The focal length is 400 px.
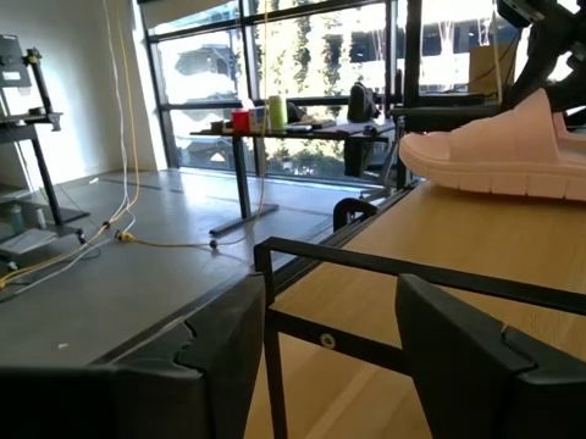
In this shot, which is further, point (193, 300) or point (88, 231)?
point (88, 231)

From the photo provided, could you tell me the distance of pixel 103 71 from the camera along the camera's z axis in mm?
4105

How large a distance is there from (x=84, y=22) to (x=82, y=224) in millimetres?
2237

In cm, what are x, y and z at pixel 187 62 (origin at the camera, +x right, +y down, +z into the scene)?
(-108.9, -161.9, 408.6)

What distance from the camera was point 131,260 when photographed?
239.6 cm

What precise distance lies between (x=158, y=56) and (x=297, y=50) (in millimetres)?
1703

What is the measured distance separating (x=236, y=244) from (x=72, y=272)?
959 millimetres

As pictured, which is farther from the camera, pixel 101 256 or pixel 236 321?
pixel 101 256

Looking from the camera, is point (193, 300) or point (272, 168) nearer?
point (193, 300)

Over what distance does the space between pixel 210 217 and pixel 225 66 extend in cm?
173.6

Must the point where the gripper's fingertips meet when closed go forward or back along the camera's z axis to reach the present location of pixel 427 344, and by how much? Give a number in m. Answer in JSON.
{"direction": "back", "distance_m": 0.025}

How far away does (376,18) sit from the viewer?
3.04 metres

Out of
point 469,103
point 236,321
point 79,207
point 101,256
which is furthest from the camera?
point 79,207

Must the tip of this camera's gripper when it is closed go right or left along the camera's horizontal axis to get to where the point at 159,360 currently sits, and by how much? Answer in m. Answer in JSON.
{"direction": "left", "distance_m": 0.032}

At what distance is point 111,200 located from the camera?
141.28 inches

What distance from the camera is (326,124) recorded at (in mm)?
2236

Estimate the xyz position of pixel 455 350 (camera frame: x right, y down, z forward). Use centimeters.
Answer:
(3.0, 2.4, 7.3)

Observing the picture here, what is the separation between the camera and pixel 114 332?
1725mm

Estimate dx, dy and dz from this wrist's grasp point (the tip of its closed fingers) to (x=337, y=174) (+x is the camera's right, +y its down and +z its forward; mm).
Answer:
(379, -409, 3348)

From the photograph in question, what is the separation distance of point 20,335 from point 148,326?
1.900 feet

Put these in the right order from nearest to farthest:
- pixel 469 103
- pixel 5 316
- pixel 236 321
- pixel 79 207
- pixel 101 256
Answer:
pixel 236 321
pixel 469 103
pixel 5 316
pixel 101 256
pixel 79 207

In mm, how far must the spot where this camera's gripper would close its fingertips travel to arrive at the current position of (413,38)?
1123

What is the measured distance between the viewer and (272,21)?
346.3 cm

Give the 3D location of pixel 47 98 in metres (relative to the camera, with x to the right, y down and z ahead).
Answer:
(-1.503, -0.742, 2.415)

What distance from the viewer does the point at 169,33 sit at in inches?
158.94

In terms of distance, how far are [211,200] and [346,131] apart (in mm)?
1660

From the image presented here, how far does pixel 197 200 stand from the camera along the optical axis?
11.232 feet
